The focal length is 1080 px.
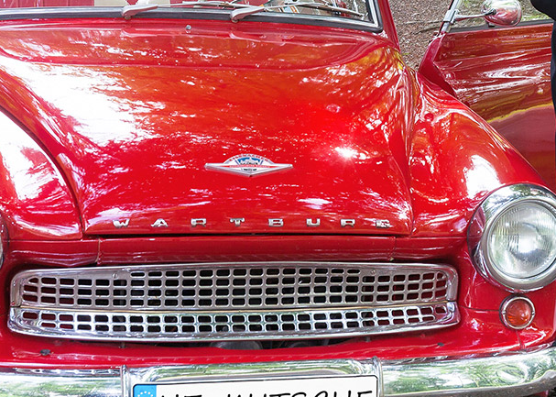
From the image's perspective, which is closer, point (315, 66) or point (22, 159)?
point (22, 159)

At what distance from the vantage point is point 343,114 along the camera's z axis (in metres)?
3.09

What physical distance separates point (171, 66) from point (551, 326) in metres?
1.35

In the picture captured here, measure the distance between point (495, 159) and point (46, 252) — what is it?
1.22 meters

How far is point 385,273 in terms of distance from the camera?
8.97 ft

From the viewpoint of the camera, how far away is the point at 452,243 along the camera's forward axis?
274 centimetres

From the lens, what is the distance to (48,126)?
9.53 ft

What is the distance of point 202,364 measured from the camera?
2.56 m

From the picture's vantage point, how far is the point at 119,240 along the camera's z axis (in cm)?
257

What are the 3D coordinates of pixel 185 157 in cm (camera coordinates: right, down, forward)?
(-23, -10, 276)

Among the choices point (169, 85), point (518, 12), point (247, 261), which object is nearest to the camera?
point (247, 261)

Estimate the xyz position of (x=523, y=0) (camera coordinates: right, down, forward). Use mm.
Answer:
(1245, -1003, 5372)

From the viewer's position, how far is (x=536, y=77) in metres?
4.18

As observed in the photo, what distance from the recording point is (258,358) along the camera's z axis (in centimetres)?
260

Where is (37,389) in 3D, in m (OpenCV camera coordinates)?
(-0.52, 0.41, 2.50)

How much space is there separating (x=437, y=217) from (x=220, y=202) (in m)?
0.55

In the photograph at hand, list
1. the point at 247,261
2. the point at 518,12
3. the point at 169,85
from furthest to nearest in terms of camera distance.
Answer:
1. the point at 518,12
2. the point at 169,85
3. the point at 247,261

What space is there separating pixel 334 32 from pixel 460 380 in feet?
5.20

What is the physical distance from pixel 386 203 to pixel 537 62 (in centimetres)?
177

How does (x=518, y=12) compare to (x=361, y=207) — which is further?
(x=518, y=12)

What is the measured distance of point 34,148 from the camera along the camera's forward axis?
2825 mm

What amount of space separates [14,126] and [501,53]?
212 centimetres

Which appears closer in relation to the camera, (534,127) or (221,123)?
(221,123)
